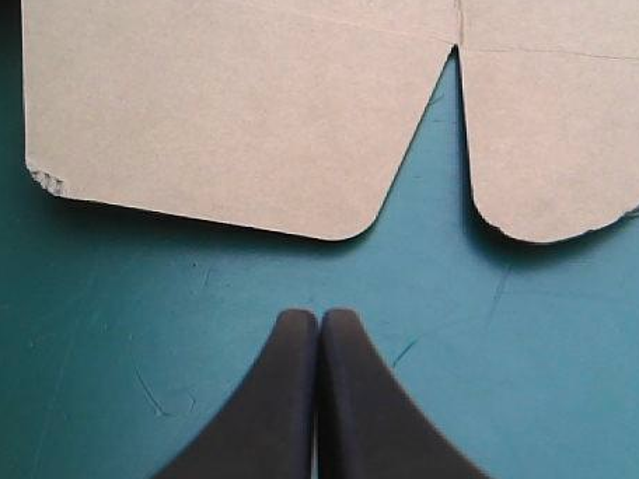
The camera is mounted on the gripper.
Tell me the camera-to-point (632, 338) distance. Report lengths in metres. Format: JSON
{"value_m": 0.238}
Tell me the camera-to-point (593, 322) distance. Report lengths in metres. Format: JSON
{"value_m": 0.240}
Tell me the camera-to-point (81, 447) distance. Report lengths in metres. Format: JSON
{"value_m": 0.222}
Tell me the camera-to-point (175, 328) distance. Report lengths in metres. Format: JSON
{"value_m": 0.238}
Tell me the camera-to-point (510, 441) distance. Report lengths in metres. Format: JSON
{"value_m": 0.224}
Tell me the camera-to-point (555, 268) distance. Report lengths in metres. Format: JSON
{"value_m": 0.248}
